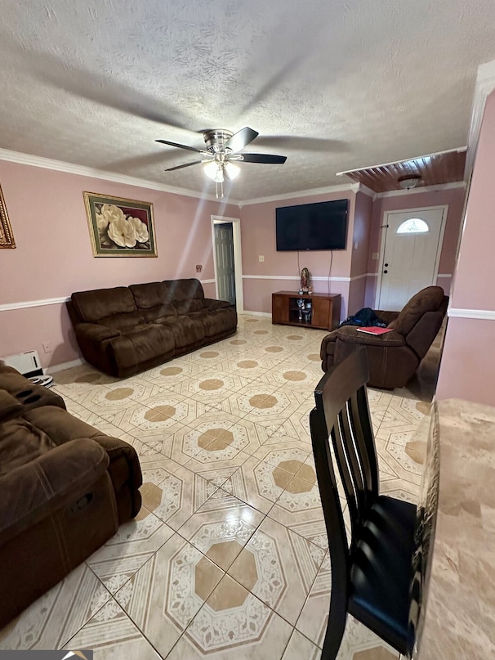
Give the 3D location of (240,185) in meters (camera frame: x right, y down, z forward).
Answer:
(-0.10, -2.20, 4.30)

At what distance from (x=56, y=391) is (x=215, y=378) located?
161 centimetres

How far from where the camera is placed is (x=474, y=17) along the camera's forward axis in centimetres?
132

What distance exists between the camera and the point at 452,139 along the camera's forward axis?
2703 mm

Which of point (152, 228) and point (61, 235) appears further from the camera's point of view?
point (152, 228)

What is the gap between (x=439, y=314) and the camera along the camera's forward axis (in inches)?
96.3

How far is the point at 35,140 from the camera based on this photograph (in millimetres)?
2561

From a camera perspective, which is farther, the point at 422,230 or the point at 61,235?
the point at 422,230

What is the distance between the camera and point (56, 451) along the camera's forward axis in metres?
1.12

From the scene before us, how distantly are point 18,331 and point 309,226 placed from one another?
439 centimetres

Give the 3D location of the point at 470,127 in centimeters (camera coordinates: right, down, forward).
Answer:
(191, -173, 240)

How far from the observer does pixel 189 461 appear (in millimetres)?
1841

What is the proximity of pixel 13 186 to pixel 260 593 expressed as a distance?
3899mm

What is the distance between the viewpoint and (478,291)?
1.98 metres

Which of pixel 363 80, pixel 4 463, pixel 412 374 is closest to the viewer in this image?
pixel 4 463

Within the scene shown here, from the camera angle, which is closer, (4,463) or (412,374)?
(4,463)

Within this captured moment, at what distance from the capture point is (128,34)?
1.39 metres

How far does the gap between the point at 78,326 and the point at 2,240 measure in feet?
3.52

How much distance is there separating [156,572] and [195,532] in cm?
22

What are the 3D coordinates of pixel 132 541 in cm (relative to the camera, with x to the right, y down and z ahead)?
(-55, 102, 133)

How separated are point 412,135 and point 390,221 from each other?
280 cm

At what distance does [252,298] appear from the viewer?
6.02 meters

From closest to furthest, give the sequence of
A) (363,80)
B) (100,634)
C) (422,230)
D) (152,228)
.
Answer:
(100,634) < (363,80) < (152,228) < (422,230)
